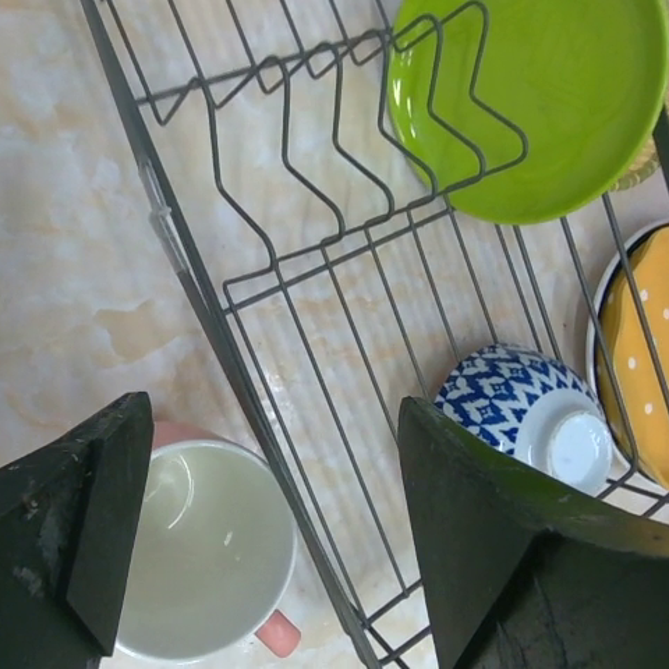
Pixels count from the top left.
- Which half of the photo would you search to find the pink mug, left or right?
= left
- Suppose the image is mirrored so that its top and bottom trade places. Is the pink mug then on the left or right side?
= left
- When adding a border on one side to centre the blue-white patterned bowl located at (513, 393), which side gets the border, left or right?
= right
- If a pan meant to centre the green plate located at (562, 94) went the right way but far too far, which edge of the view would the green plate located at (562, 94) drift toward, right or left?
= left
